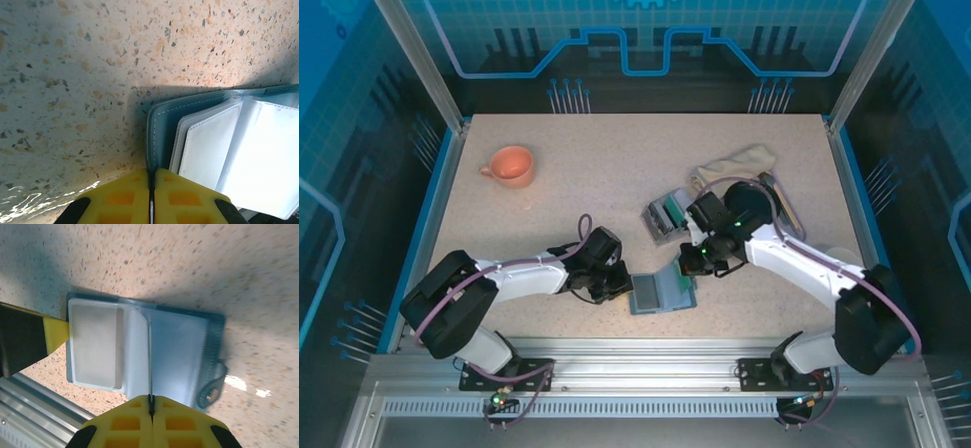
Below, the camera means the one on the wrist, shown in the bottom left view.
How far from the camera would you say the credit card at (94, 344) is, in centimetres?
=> It's roughly 18.9 cm from the lens.
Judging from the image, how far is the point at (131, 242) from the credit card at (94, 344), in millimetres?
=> It's about 104 mm.
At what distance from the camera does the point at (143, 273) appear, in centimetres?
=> Estimated at 16.4 cm.
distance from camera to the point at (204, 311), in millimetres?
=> Looks like 152 mm.
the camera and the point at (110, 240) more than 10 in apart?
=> nope
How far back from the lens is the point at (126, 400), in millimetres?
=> It's about 209 mm away.
